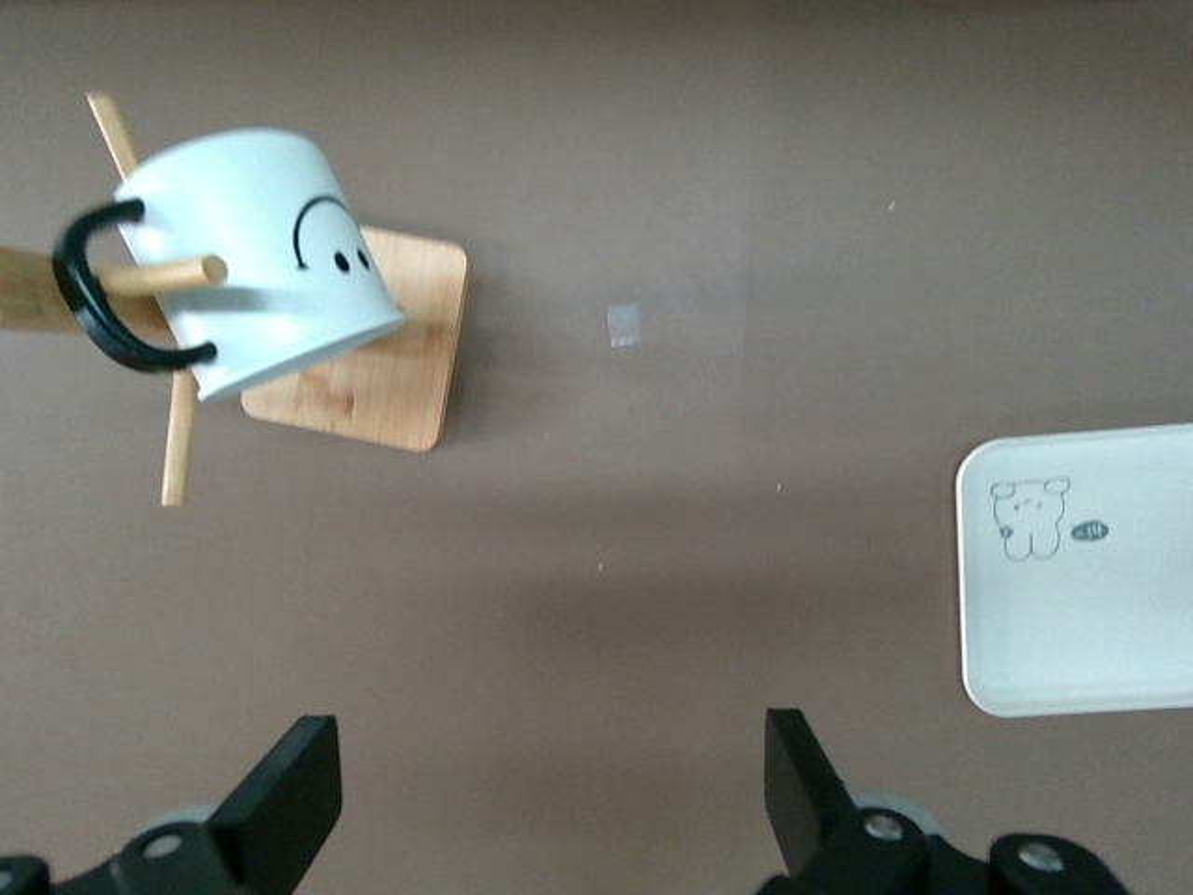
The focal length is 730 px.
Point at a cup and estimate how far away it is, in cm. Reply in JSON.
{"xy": [246, 196], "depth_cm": 28.2}
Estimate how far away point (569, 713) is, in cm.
58.9
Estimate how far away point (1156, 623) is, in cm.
55.3
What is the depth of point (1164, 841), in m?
0.572
